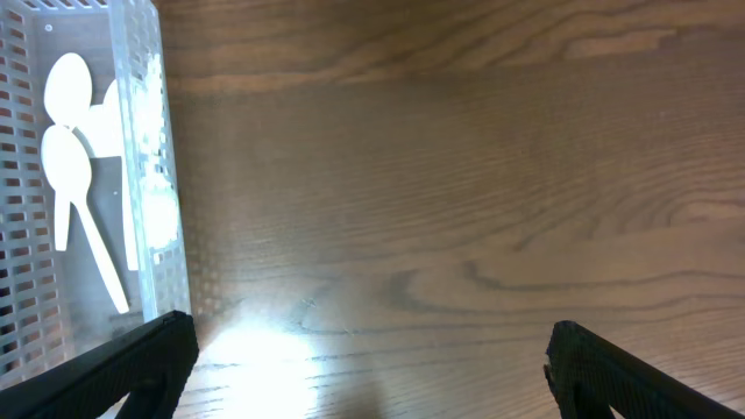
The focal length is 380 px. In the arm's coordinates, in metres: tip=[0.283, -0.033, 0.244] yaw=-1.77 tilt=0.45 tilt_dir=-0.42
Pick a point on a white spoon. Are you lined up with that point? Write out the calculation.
White spoon: at (65, 162)
Going straight down, the gripper lands at: (340, 248)
Offset right in the image ≈ -0.234 m
Offset up in the image ≈ 0.075 m
Image right, in the arm's axes = (cos(yaw), sin(yaw)) = (cos(-1.77), sin(-1.77)) = (-0.198, -0.980)
Image up, in the arm's axes = (-sin(yaw), cos(yaw)) = (0.980, -0.198)
Move = offset right · image right + offset up · image up = -0.234 · (-0.198, -0.980) + 0.075 · (0.980, -0.198) = (0.120, 0.214) m
Target = tip + move = (0.283, -0.033) + (0.120, 0.214) = (0.403, 0.181) m
Length of the move = √(0.120² + 0.214²) = 0.245 m
Lined up (within 0.02 m)? 0.245 ≥ 0.02, so no
